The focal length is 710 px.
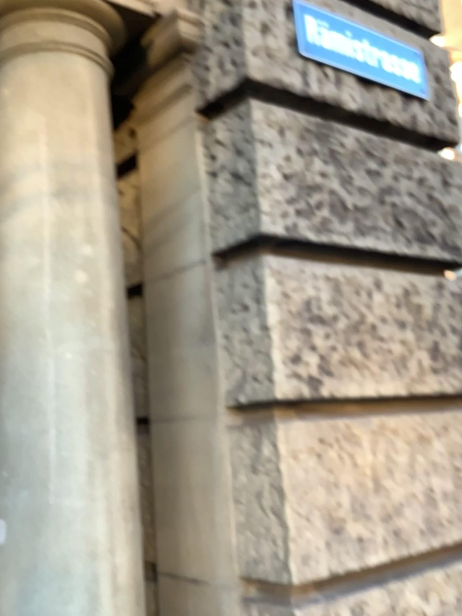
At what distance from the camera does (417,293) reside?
2599 mm

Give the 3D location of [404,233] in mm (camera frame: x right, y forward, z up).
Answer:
(642, 2646, 275)

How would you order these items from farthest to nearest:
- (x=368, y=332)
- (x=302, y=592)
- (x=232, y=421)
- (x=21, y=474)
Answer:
(x=368, y=332)
(x=232, y=421)
(x=302, y=592)
(x=21, y=474)

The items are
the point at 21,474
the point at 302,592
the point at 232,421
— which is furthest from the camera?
the point at 232,421

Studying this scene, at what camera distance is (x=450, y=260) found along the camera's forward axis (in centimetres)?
278

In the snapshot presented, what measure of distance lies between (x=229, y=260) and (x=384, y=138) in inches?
33.3

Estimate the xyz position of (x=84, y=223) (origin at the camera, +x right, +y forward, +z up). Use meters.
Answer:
(-0.43, 2.07, 0.25)

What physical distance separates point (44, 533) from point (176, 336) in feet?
2.68

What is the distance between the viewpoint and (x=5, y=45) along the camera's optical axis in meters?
2.15

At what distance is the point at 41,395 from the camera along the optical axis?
1.94 meters

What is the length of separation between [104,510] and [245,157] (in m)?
1.15

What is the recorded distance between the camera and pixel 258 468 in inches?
83.5

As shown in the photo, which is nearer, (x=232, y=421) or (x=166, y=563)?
(x=232, y=421)

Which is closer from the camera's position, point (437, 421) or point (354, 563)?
point (354, 563)

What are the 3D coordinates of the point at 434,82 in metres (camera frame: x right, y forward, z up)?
(0.83, 2.92, 0.93)

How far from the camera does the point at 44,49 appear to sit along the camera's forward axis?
217 cm

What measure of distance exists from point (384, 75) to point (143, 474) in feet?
5.63

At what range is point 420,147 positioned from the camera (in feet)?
9.21

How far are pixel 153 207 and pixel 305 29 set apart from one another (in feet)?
2.70

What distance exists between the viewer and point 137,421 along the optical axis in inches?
104

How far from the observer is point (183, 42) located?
2.48 meters

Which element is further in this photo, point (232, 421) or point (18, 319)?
point (232, 421)

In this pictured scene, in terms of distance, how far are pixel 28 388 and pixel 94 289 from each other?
0.33m
